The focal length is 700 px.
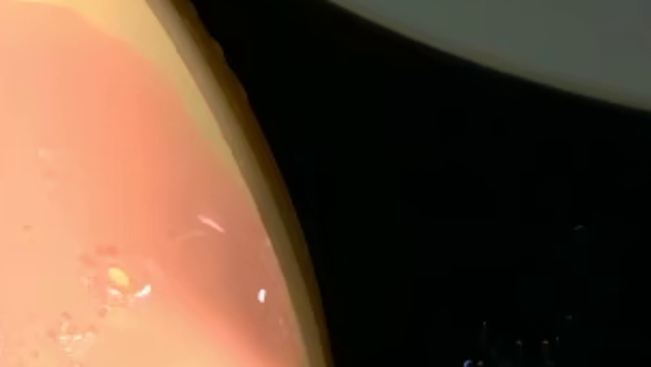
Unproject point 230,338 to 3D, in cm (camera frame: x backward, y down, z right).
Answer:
(-9.0, 2.1, -1.3)

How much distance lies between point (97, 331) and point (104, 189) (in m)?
0.02

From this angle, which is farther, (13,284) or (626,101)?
(13,284)

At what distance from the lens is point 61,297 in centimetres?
9.8

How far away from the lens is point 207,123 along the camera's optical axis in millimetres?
85

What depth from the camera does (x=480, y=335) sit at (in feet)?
0.27

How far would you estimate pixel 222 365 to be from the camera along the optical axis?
92 millimetres

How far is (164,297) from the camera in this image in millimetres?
93

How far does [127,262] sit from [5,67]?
1.19 inches

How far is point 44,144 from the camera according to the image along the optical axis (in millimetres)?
93

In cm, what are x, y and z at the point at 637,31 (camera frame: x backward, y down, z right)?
(-6.7, -1.4, 2.9)

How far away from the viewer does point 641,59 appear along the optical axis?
2.63 inches

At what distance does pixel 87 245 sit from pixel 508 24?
0.200 feet

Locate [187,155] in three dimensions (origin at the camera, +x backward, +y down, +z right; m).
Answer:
(-0.087, -0.003, -0.017)

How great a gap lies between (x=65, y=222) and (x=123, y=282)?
0.01 meters

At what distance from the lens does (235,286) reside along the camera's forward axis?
3.48 inches

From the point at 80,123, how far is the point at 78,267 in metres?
0.02

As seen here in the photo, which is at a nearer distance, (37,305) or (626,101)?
(626,101)

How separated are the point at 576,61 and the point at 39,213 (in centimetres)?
7.1

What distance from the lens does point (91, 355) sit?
0.10 meters
